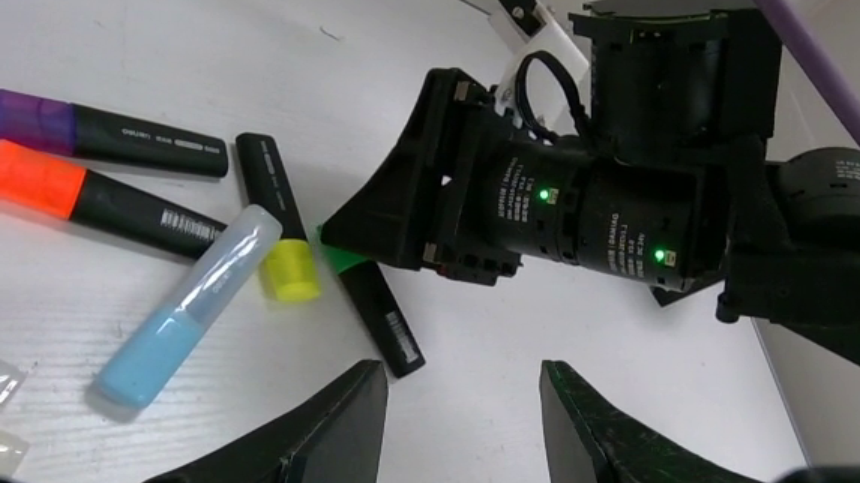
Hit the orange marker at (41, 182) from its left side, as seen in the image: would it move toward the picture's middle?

Yes

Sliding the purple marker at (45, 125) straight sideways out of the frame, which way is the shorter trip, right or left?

Left

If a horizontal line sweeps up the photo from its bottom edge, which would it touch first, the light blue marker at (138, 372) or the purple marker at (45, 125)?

The light blue marker

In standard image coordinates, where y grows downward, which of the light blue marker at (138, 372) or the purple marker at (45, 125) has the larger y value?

The light blue marker

